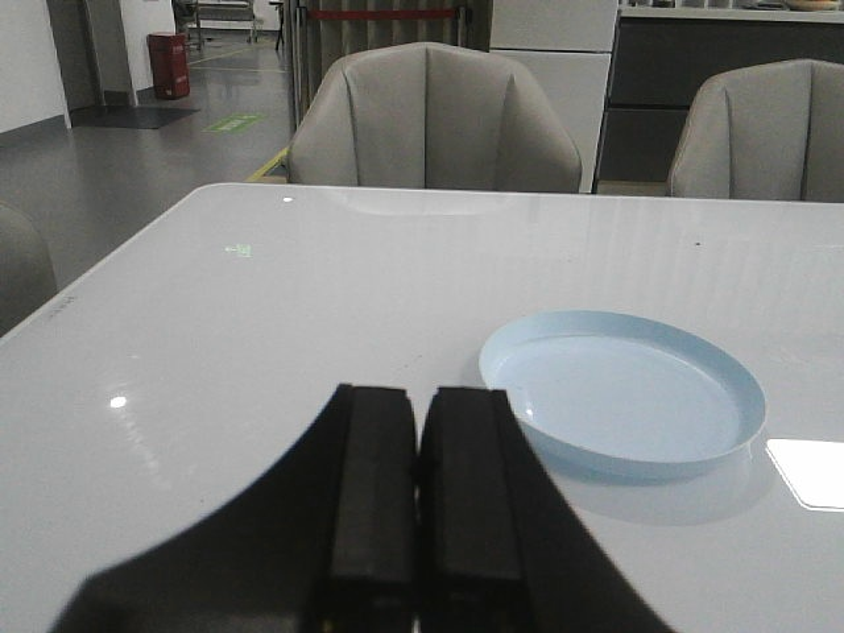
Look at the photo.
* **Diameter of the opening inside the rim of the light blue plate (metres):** 0.188
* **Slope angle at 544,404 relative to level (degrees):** 0
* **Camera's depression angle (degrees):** 27
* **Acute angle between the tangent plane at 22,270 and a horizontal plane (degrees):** 80
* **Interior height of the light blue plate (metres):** 0.014
